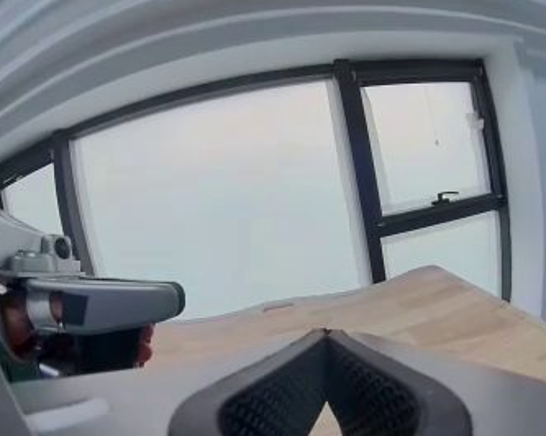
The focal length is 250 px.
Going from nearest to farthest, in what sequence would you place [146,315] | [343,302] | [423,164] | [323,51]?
[146,315], [343,302], [323,51], [423,164]

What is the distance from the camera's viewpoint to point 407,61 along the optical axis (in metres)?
1.05

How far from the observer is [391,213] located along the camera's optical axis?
3.975ft

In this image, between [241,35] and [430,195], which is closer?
[241,35]

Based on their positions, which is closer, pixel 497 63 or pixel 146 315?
pixel 146 315

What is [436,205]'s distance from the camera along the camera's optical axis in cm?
117.4

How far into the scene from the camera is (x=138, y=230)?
1.38 meters

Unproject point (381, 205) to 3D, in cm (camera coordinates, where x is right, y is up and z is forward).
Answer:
(56.8, 6.5, 122.4)

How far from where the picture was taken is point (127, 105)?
126.4cm

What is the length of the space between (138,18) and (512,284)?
2.49 m

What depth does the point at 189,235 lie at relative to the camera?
1350mm

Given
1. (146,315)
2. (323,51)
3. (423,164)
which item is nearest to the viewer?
(146,315)

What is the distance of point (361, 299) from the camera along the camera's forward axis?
83.3cm

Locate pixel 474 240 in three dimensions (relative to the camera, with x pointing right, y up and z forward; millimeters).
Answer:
(1217, -149, 1196)

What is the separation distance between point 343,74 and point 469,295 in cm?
113.2

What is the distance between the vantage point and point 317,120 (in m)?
1.23

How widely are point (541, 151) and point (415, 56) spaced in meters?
0.86

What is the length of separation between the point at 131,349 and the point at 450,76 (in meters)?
1.66

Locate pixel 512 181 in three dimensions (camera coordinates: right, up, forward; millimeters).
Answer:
(1336, 207, 986)

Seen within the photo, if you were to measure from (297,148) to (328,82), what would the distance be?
1.306 ft

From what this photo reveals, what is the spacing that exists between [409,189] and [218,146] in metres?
1.05

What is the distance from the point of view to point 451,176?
1.18m

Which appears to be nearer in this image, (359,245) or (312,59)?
(312,59)
